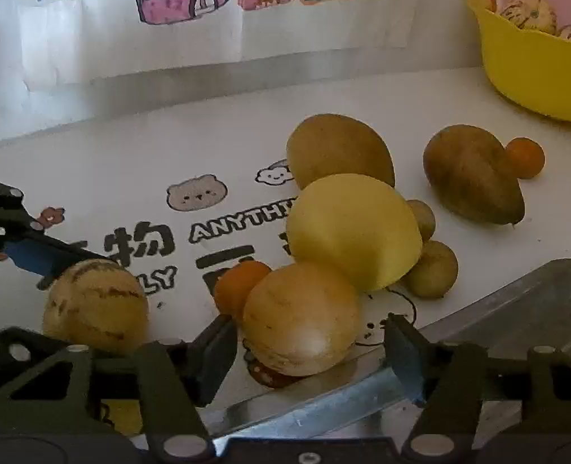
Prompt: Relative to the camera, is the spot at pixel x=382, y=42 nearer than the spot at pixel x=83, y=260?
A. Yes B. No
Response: B

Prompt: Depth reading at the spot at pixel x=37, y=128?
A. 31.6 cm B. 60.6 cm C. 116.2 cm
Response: A

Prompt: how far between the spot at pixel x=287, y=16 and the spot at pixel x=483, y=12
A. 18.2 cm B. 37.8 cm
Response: A

